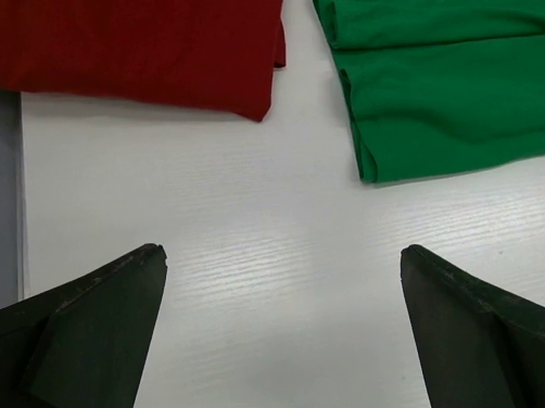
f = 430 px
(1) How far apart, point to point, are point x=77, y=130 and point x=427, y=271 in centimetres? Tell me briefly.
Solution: Around 31.5 cm, point to point.
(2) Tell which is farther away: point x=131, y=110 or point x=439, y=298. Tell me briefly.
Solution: Farther: point x=131, y=110
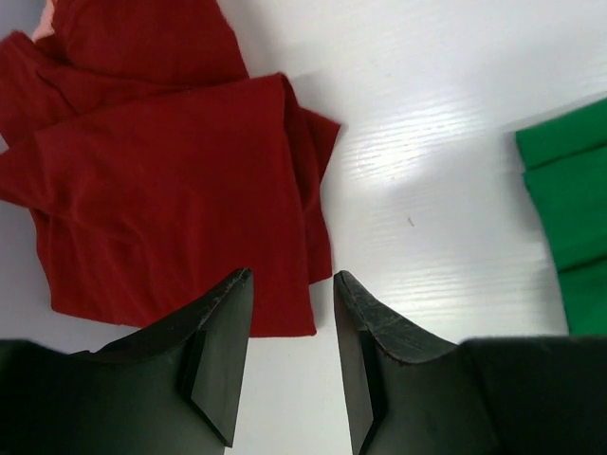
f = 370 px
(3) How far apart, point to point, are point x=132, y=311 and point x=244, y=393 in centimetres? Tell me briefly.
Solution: Around 13.7 cm, point to point.
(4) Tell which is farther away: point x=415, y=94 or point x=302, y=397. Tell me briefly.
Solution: Farther: point x=302, y=397
